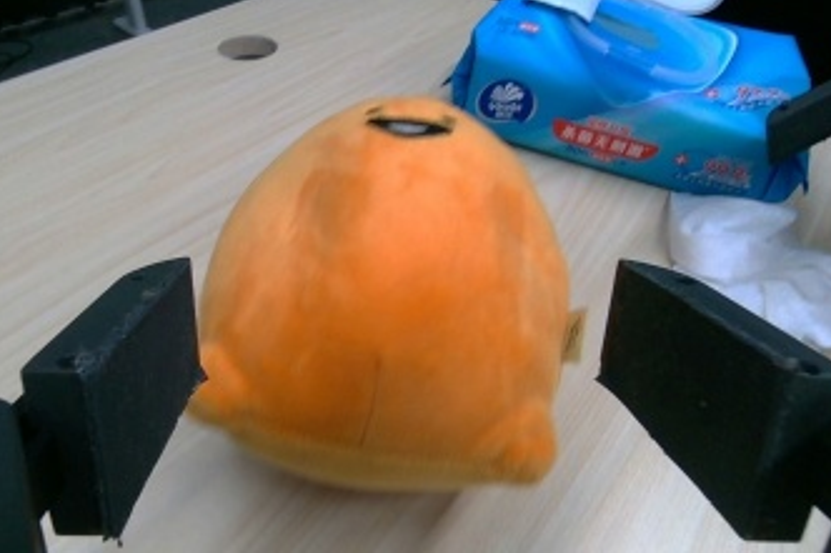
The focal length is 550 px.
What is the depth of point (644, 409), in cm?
9.0
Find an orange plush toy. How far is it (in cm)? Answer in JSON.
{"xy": [386, 284], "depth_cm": 14.1}
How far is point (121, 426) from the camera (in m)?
0.07
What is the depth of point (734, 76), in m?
0.32
